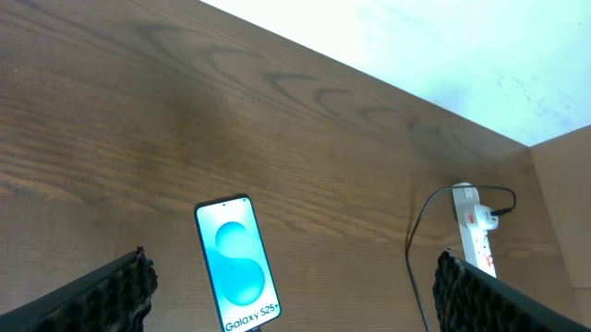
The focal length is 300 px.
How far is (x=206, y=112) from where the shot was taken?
426mm

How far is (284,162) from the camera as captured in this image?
463 mm

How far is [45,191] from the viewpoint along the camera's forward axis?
0.307 metres

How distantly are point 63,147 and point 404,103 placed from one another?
62.2cm

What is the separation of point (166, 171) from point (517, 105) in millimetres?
819

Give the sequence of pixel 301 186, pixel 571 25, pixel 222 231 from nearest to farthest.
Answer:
pixel 222 231 → pixel 301 186 → pixel 571 25

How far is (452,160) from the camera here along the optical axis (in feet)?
2.285

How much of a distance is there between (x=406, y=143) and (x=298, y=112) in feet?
0.855

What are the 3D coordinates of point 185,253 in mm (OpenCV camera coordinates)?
(-133, 102, 352)

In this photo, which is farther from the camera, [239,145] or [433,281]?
[433,281]

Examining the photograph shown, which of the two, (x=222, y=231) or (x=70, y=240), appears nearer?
(x=70, y=240)

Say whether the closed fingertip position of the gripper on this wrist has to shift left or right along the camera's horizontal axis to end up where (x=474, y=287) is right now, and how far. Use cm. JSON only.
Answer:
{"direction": "right", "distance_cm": 4.6}

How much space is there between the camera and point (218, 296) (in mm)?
349

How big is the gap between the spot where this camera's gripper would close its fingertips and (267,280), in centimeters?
30.8

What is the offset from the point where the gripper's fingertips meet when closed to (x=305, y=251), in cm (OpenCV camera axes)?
(1.2, 8.8, 33.5)

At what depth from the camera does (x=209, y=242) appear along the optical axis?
1.195 feet

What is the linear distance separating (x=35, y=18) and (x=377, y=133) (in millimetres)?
541

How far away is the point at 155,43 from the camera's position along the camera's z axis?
0.423 meters

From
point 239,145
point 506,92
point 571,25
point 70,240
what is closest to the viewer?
point 70,240

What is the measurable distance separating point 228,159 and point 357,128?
26.6 centimetres

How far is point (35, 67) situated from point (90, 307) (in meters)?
0.399

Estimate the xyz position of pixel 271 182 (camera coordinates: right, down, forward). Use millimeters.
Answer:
(-38, 23, 441)

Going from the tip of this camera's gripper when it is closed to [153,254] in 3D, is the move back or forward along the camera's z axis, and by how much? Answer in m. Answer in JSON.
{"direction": "forward", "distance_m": 0.240}

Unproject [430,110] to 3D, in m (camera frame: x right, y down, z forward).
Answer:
(0.321, -0.136, 0.721)

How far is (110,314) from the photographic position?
74mm

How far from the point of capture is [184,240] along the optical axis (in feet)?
1.169

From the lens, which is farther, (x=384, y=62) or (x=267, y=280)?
(x=384, y=62)
